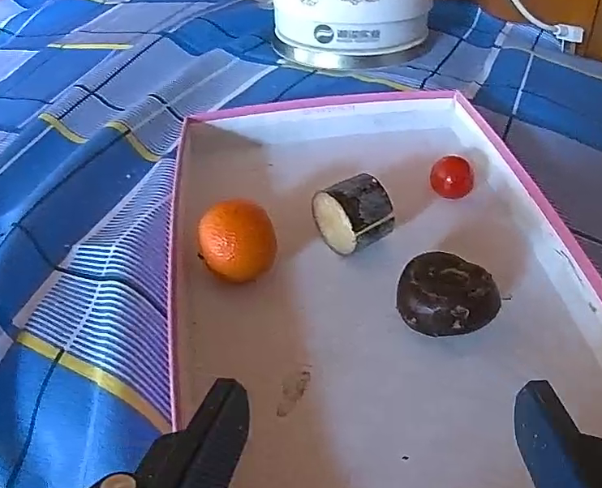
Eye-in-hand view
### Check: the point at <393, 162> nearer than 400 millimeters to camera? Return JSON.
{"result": true}

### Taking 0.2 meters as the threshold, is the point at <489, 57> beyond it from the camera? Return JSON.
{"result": true}

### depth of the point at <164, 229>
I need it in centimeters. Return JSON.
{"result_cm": 27.1}

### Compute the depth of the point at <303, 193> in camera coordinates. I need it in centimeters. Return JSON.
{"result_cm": 29.5}

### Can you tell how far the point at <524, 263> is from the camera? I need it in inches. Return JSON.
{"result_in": 9.7}

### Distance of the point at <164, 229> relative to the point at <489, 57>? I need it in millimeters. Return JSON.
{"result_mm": 361}

